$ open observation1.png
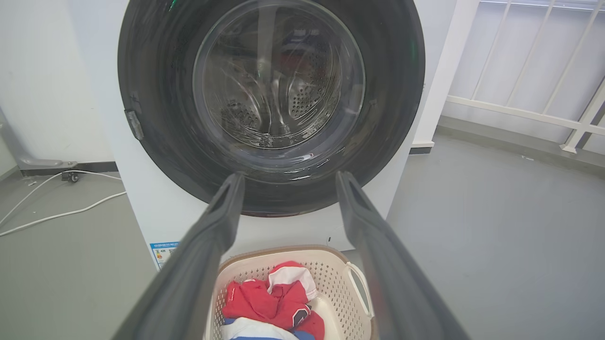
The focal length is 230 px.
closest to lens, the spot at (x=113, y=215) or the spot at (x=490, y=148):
the spot at (x=113, y=215)
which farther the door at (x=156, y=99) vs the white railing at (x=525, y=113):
the white railing
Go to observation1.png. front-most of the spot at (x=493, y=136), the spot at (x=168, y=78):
the spot at (x=168, y=78)
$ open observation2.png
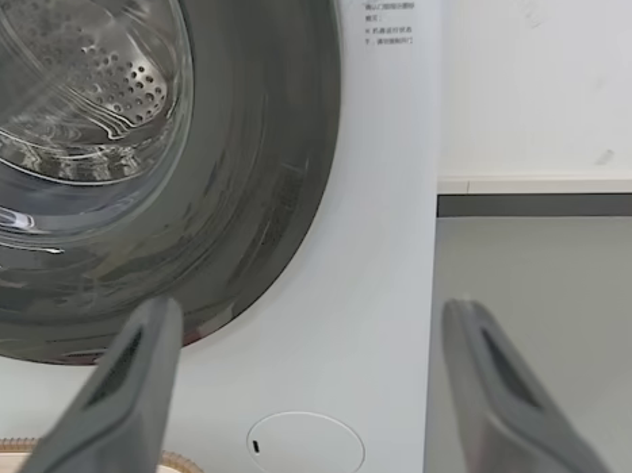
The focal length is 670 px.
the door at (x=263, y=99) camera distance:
402 mm
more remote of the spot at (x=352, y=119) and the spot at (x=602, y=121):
the spot at (x=602, y=121)
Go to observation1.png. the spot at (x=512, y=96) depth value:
1473 mm
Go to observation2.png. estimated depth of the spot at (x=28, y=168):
546 mm
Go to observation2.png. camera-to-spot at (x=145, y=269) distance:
484 mm
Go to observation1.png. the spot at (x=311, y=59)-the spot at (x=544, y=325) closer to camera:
the spot at (x=311, y=59)
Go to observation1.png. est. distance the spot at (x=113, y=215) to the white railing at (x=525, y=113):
2297 mm
